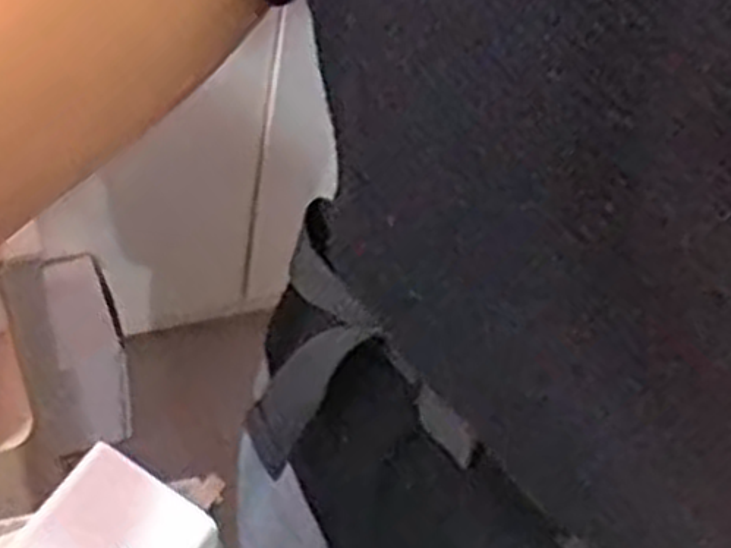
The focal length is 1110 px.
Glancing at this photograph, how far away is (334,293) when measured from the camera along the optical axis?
391 mm

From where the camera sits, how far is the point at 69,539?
1.069ft

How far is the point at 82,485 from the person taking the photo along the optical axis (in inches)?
13.34

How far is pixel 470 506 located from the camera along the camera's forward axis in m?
0.375

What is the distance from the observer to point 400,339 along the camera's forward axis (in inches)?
14.76

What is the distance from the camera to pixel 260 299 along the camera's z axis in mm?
1269

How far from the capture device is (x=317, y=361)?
0.398m

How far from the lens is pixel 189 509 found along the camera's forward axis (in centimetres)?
34.0

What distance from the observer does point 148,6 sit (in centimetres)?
31.6

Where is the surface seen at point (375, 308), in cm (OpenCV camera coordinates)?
(0.2, 1.2, 37.7)
